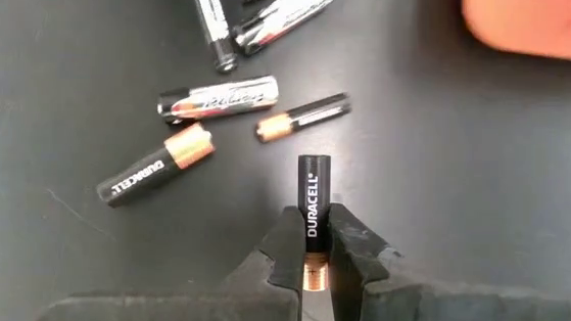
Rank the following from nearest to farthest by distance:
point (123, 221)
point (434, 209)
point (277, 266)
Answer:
point (277, 266) → point (123, 221) → point (434, 209)

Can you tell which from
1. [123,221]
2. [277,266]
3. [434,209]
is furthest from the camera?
[434,209]

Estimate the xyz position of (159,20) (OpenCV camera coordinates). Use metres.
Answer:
(-0.058, -0.064, 0.151)

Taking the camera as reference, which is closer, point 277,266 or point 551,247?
point 277,266

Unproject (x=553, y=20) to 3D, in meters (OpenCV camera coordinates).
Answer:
(0.111, -0.058, 0.143)

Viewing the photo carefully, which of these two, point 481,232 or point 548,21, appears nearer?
point 548,21

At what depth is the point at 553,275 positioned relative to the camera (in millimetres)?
177

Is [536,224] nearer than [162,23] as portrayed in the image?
No

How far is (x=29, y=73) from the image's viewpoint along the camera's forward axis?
0.138 metres

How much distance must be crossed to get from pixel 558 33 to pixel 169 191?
18.3 cm

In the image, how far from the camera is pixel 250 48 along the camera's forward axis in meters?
0.152

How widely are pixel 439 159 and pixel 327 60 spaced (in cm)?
7.6

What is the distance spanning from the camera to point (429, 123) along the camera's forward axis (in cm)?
17.2

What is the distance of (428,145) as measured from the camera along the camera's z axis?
0.171 m

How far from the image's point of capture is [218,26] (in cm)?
15.0

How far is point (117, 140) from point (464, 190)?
169 mm

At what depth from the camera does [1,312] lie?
12.7 cm

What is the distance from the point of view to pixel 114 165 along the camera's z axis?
14.1 cm

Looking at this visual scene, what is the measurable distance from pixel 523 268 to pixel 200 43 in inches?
7.78

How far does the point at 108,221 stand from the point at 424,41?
0.177m

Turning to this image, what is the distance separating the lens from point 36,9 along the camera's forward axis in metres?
0.141

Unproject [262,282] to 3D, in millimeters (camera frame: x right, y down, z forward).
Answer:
(-4, 23, 61)
